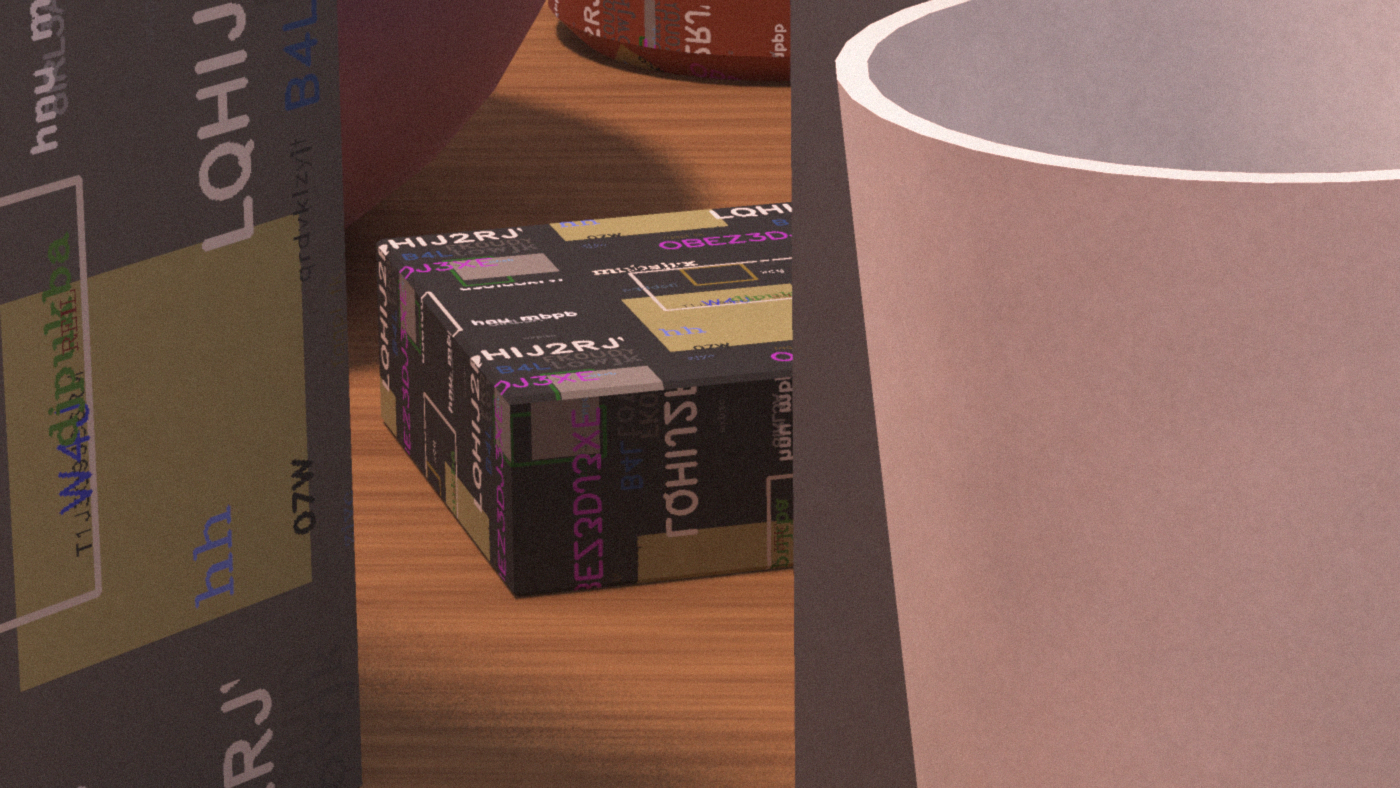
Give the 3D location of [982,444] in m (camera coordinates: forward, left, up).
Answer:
(0.506, -0.026, -0.005)

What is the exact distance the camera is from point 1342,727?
0.505m

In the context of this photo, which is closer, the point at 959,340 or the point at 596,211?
the point at 959,340

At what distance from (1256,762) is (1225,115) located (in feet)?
0.270

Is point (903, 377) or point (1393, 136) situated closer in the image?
point (903, 377)

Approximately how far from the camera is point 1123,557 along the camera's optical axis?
1.642 feet

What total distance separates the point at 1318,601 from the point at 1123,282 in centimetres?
3.5

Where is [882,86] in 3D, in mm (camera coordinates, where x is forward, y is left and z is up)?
(531, -18, 30)

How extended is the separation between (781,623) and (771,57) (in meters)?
0.265

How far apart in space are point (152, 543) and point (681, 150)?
31.5 cm

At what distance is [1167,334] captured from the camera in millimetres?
490

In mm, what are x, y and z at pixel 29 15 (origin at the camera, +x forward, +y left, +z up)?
(586, 72, 40)

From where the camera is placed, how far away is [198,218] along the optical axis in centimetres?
61.2

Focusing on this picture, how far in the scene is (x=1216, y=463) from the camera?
494 millimetres

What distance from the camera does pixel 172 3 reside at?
23.71 inches

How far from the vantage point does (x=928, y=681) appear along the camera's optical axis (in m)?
0.527

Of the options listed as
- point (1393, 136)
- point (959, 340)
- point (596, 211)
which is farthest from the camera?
point (596, 211)

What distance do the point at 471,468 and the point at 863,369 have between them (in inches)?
5.69

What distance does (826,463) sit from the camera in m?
0.601

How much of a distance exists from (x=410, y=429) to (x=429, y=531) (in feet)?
0.097

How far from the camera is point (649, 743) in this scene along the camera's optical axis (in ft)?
2.185

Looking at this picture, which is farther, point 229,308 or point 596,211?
point 596,211

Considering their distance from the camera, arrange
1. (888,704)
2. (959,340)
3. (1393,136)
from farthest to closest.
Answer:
(888,704) > (1393,136) > (959,340)
